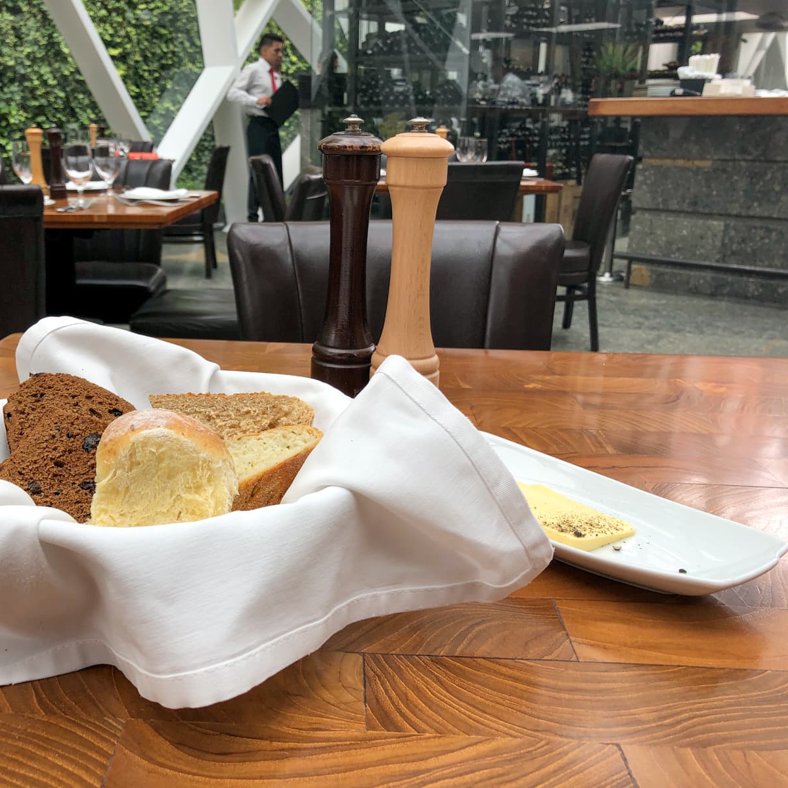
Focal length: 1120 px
**Question:** I want to know how far the spot at pixel column 170, row 588 is from the camera. [cm]
**Answer:** 52.1 centimeters

**Question:** Quick one: depth of the white dinner roll at column 160, row 471? [cm]
**Answer:** 57.4 centimeters

**Question:** How far does the camera sit from the crusty bread crust at column 237, row 411? [cm]
**Answer:** 72.6 centimeters

**Question:** Is the wooden pepper mill at column 347, row 260 nearer to the point the photo was taken from than the folded napkin on table at column 191, row 575?
**Answer:** No

